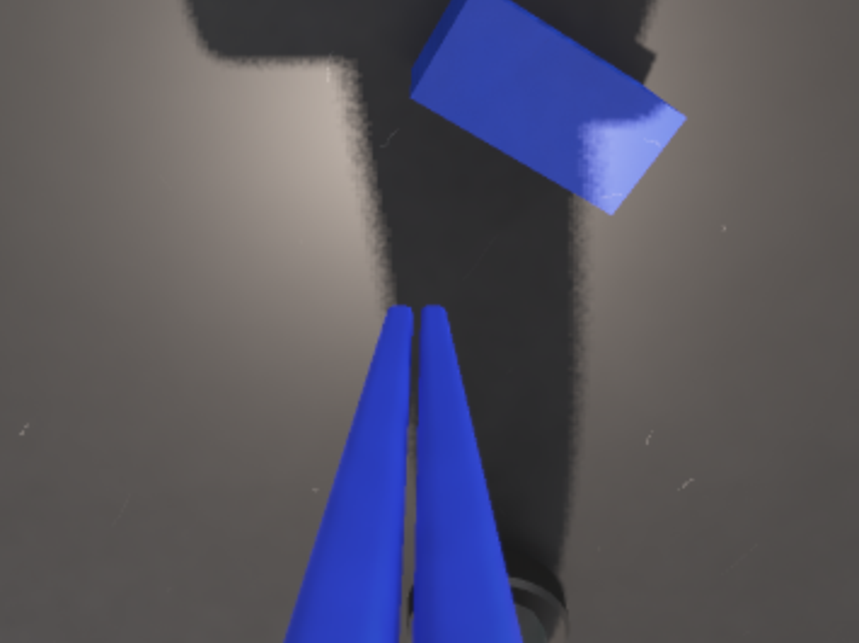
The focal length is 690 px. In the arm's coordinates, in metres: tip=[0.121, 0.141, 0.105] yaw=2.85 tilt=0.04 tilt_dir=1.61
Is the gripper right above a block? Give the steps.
Block: at (540, 97)
Spot straight below the gripper: (417, 169)
Error right in the image ≈ 0.041 m
Error up in the image ≈ 0.041 m
Image right, in the arm's axes = (cos(yaw), sin(yaw)) = (cos(2.85), sin(2.85)) = (-0.958, 0.287)
Image up, in the arm's axes = (-sin(yaw), cos(yaw)) = (-0.287, -0.958)
Move = error right * image right + error up * image up = 0.041 * (-0.958, 0.287) + 0.041 * (-0.287, -0.958) = (-0.051, -0.028) m
Target = tip + move = (0.121, 0.141) + (-0.051, -0.028) = (0.070, 0.113) m
Distance to move = sqrt((-0.051)^2 + (-0.028)^2) = 0.058 m
Lined up (within 0.02 m)? 0.058 >= 0.02, so no
